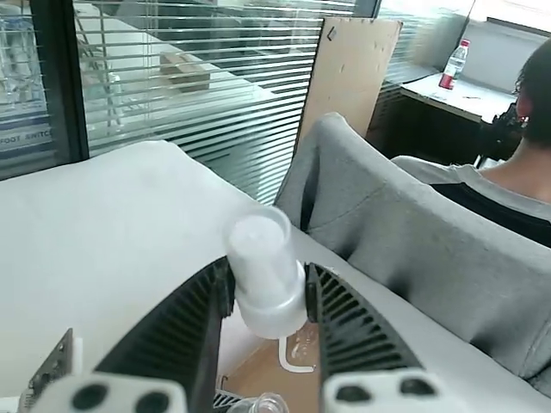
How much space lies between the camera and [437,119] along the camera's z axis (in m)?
2.091

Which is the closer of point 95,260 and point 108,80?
point 95,260

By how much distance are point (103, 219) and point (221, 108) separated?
0.578 meters

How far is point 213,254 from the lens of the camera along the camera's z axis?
22.80 inches

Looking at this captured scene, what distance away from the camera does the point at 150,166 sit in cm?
73.9

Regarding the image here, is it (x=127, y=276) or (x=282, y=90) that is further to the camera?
(x=282, y=90)

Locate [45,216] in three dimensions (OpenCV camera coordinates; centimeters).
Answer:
(-35.0, 1.4, 57.4)

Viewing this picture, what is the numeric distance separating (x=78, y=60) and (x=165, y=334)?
73.5cm

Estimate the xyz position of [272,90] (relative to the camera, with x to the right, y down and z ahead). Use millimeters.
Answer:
(-32, -361, 1208)

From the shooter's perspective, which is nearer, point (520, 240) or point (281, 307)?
point (281, 307)

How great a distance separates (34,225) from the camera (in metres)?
0.556

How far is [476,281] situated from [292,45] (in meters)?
0.906

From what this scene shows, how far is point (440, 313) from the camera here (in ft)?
1.898

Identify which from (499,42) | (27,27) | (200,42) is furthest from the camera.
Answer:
(499,42)

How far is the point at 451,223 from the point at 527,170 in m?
0.199

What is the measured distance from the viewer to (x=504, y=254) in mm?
492

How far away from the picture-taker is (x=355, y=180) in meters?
0.594

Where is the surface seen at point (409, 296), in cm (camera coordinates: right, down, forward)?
(19.6, 13.9, 60.2)

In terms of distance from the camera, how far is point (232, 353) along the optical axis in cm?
45.0

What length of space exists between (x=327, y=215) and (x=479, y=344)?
29.3 centimetres

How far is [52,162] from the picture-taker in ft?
2.449

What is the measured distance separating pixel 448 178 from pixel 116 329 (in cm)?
54.1

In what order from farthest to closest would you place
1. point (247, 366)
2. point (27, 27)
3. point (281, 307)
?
point (27, 27)
point (247, 366)
point (281, 307)
